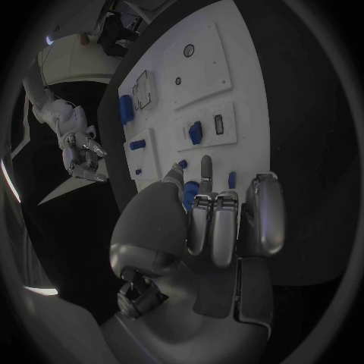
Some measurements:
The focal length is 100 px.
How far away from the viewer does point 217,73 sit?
The depth is 11.8 cm.
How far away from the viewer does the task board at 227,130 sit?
The depth is 14.0 cm.
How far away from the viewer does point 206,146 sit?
The depth is 16.7 cm.
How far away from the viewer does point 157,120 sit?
The depth is 21.4 cm.
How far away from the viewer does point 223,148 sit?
The depth is 16.0 cm.
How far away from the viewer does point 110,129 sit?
The depth is 37.8 cm.
